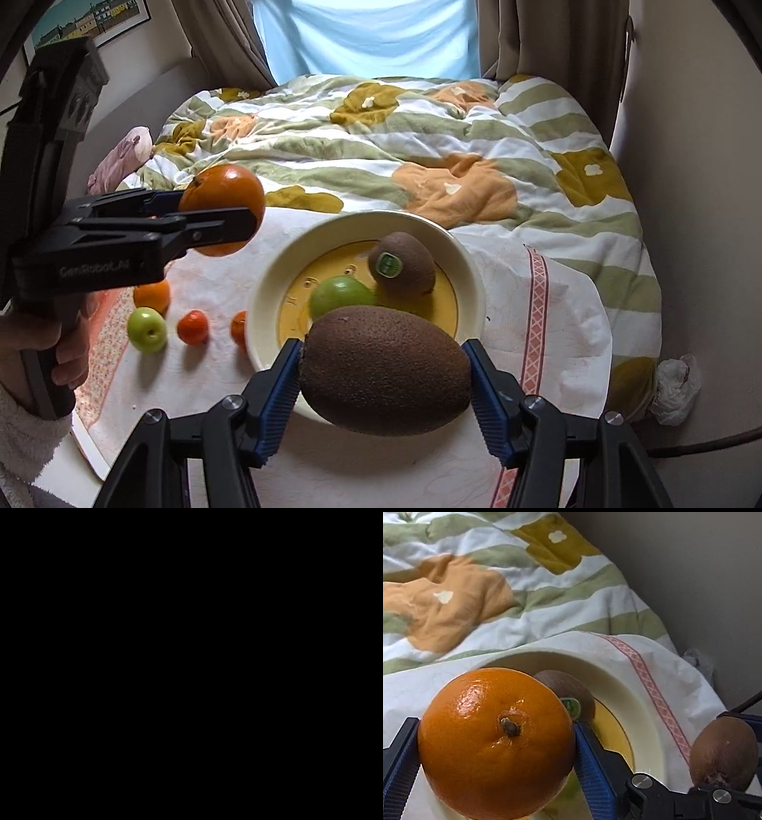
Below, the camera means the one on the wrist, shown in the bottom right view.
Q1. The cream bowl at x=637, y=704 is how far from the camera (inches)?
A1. Depth: 11 inches.

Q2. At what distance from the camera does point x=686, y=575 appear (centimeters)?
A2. 79 centimeters from the camera.

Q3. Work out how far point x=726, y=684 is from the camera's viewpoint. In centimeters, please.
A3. I'd say 76 centimeters.

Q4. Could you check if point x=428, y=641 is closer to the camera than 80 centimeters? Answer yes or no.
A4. Yes

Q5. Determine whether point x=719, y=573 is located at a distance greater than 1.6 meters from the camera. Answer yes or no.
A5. No

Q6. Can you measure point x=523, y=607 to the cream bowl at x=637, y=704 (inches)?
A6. It's about 15 inches.

